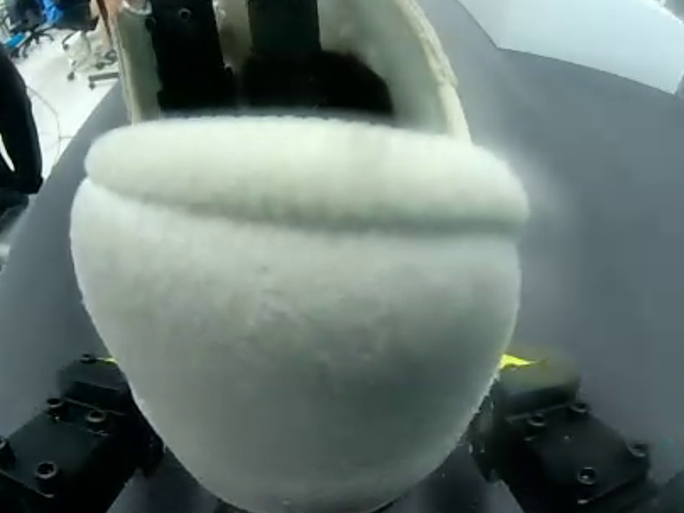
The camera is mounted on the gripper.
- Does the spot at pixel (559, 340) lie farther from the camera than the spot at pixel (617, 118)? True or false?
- False.
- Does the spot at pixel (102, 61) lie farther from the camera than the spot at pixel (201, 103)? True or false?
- True.
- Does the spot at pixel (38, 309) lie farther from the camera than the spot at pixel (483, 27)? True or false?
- False.
